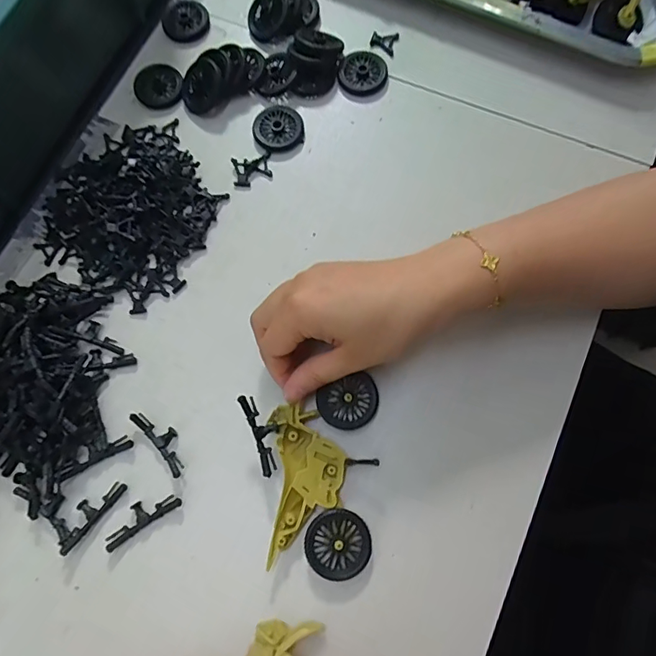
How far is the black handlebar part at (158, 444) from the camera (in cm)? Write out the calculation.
Endpoints: (131, 413), (179, 477)
Physical span ≈ 5.0 cm
Span in the image = √((179 - 131)² + (477 - 413)²) = 80 px
Focal length ≈ 480 px
Depth = focal length · physical span / span in the image = 480 · 5.0 / 80 = 30.0 cm
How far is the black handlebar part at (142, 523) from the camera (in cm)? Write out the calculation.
Endpoints: (105, 547), (179, 497)
Physical span ≈ 5.3 cm
Span in the image = √((179 - 105)² + (547 - 497)²) = 89 px
Depth = focal length · physical span / span in the image = 480 · 5.3 / 89 = 28.6 cm
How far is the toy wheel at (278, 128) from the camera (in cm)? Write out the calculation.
Endpoints: (252, 129), (304, 128)
Physical span ≈ 3.9 cm
Span in the image = √((304 - 252)² + (129 - 128)²) = 52 px
Depth = focal length · physical span / span in the image = 480 · 3.9 / 52 = 36.0 cm
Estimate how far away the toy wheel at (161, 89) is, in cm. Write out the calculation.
Endpoints: (133, 85), (182, 85)
Physical span ≈ 3.9 cm
Span in the image = 182 - 133 = 49 px
Depth = focal length · physical span / span in the image = 480 · 3.9 / 49 = 38.2 cm
